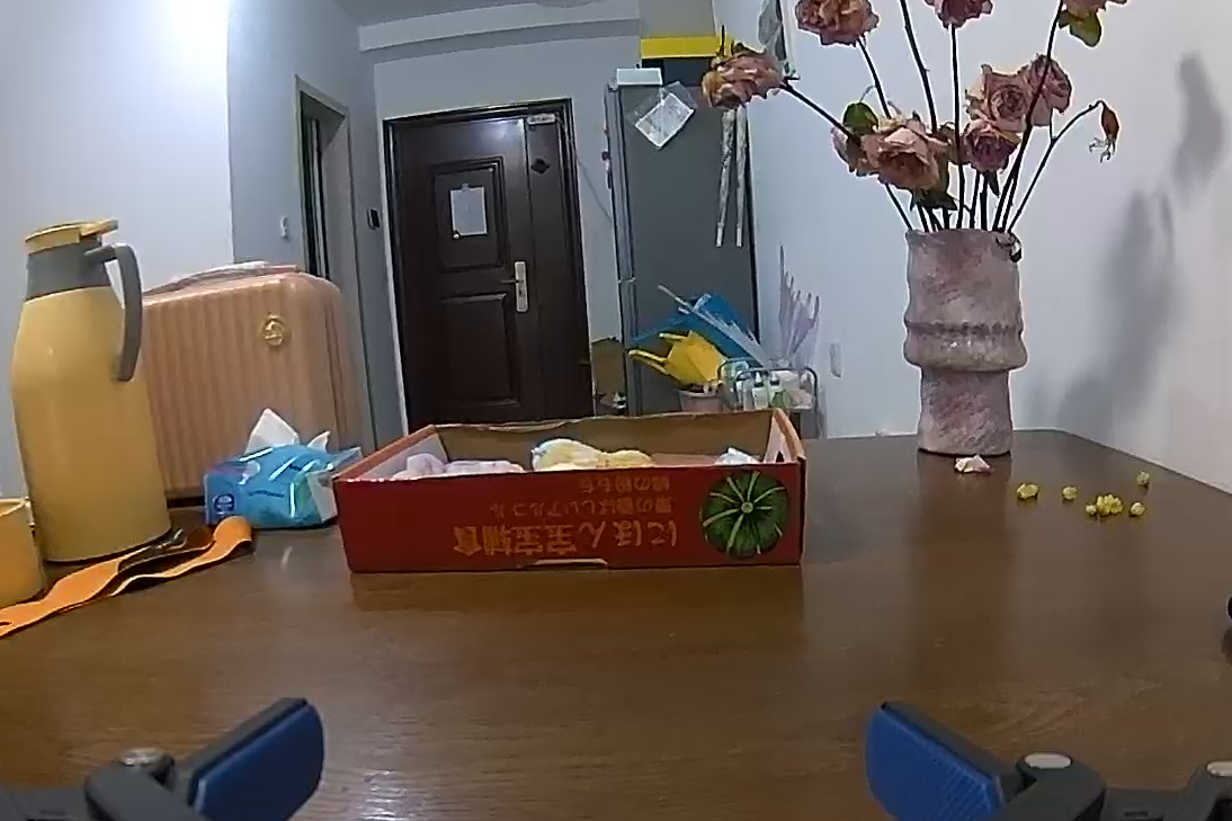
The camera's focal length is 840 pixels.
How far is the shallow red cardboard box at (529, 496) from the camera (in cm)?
58.5
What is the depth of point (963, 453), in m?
0.83
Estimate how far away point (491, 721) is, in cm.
37.8
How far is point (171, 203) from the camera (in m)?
2.77
